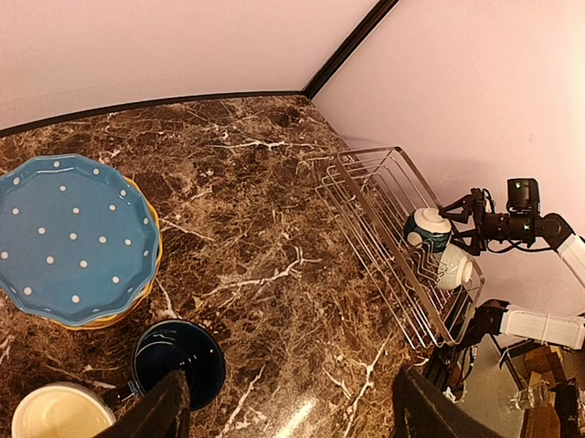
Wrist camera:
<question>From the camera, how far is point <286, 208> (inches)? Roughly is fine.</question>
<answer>Approx. 22 in</answer>
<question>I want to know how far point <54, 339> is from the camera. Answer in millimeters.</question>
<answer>Approx. 254 mm</answer>
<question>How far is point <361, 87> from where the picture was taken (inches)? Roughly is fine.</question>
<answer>Approx. 32 in</answer>
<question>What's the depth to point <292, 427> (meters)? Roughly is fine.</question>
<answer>Approx. 0.35 m</answer>
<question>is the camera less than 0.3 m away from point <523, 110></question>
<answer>No</answer>
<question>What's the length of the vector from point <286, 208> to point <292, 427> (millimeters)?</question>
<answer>Approx. 358 mm</answer>
